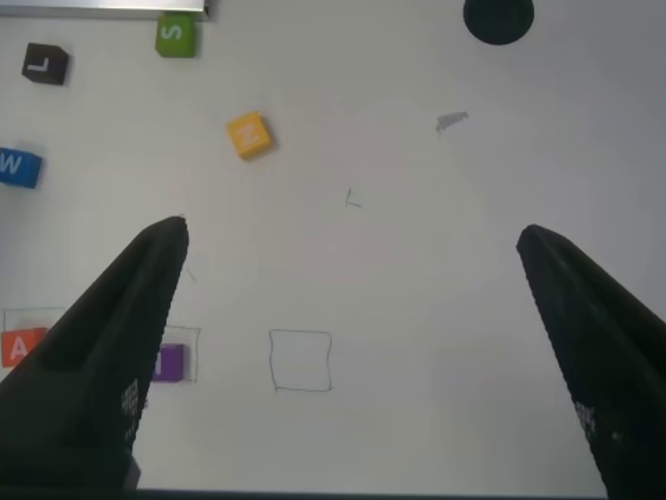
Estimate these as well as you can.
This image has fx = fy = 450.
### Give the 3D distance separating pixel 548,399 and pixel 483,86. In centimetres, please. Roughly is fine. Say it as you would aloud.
Twenty-six centimetres.

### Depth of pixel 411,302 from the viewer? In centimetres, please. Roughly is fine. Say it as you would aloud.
Thirty-seven centimetres.

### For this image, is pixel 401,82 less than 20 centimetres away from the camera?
No.

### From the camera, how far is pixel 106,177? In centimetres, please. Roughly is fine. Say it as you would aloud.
Thirty-eight centimetres.

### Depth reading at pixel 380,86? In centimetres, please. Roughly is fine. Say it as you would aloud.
Thirty-nine centimetres.

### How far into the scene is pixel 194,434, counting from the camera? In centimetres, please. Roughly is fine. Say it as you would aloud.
Thirty-six centimetres.

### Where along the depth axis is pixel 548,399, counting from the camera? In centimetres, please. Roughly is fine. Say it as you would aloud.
Thirty-six centimetres.

